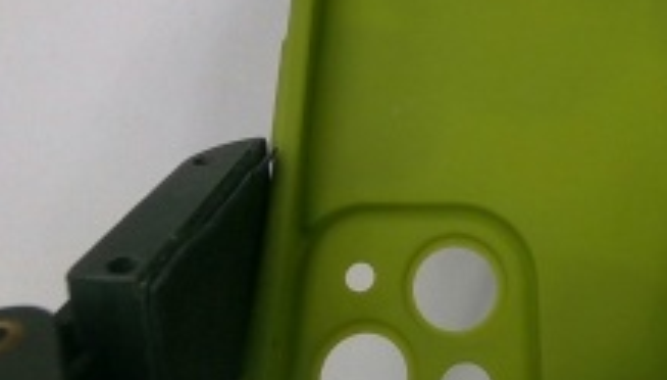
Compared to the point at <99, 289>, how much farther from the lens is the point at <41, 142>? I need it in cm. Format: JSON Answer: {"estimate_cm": 18.6}
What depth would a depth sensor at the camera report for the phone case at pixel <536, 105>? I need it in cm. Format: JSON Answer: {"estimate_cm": 9.4}
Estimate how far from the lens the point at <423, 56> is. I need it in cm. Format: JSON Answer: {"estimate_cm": 9.9}
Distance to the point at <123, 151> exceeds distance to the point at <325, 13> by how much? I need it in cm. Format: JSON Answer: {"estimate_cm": 13.5}
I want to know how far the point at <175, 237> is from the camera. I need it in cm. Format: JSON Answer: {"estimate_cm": 7.3}
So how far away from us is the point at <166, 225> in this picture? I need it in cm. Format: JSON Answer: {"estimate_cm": 7.5}
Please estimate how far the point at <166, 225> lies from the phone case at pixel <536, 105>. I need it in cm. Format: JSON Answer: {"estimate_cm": 5.3}
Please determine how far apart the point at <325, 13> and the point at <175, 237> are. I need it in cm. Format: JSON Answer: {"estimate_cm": 4.7}
